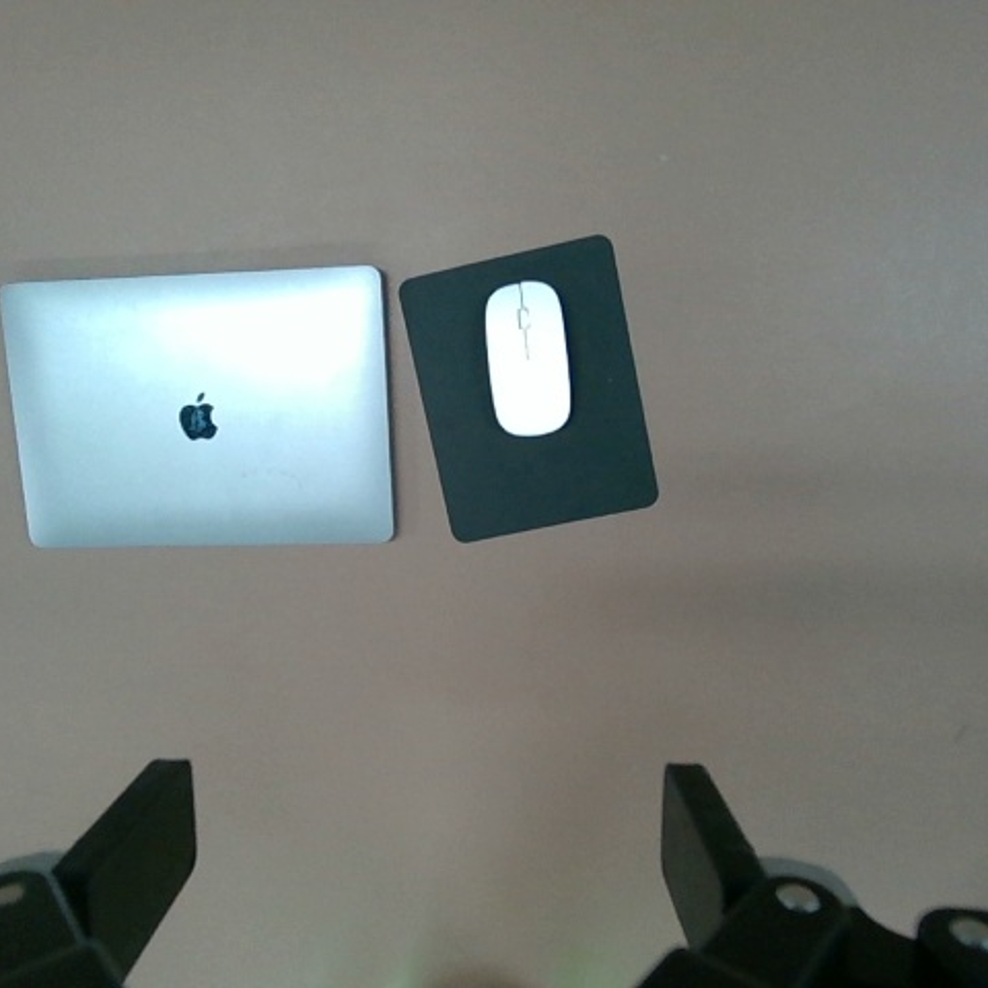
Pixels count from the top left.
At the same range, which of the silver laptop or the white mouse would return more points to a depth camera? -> the silver laptop
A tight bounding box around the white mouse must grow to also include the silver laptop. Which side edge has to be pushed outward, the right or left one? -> left
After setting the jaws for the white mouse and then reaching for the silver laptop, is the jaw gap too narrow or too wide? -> too narrow
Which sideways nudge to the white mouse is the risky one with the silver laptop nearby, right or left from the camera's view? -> left
